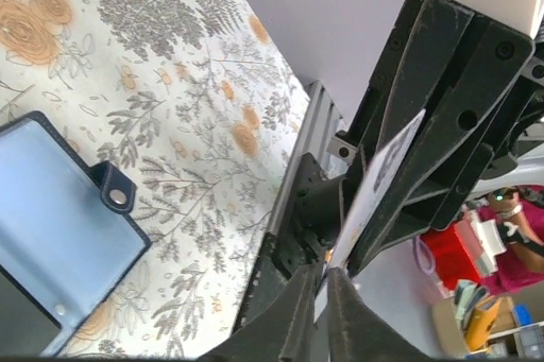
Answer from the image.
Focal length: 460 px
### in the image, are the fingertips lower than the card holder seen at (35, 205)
yes

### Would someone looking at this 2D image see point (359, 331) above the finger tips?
no

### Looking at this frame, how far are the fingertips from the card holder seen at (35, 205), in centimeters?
17.5

